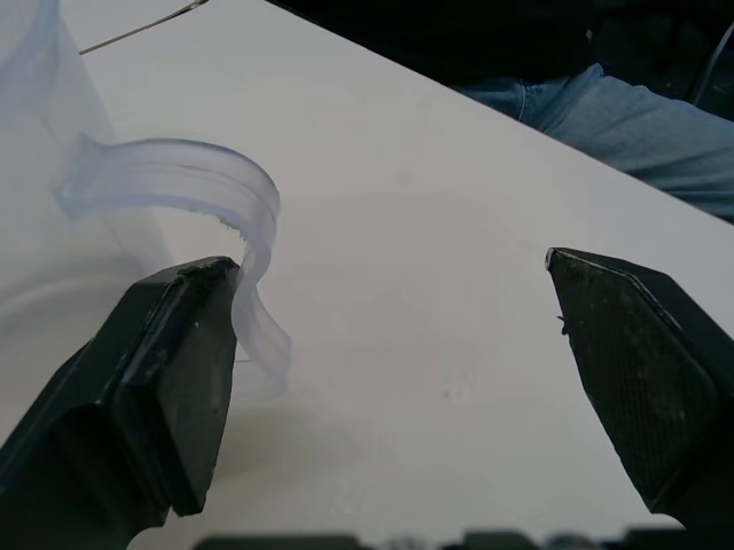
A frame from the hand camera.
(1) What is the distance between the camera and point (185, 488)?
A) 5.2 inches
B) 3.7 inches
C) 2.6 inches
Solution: C
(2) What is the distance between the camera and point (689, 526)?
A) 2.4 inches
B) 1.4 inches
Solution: A
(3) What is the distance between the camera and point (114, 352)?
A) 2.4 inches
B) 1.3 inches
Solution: A
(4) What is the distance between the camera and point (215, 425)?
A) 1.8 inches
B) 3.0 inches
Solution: B
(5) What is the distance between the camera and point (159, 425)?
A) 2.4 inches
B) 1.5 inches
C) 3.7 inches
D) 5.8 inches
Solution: A
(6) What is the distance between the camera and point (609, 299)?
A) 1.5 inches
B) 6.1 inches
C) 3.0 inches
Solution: C
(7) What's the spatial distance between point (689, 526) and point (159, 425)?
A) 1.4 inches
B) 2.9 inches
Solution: B
